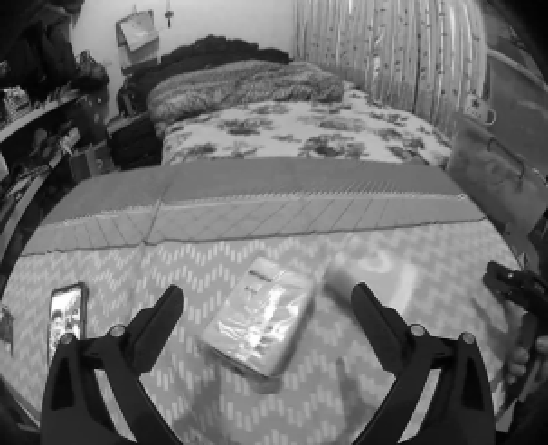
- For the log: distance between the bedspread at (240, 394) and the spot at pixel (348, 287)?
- about 13.2 centimeters
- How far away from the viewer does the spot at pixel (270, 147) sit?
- about 62.9 centimeters
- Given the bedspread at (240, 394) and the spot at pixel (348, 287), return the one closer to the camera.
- the bedspread at (240, 394)
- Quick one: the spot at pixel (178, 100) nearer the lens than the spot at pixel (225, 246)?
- no
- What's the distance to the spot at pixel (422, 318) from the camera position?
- about 17.2 centimeters
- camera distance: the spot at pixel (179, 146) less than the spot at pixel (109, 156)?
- yes
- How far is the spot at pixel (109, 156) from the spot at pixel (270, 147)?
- about 155.0 centimeters
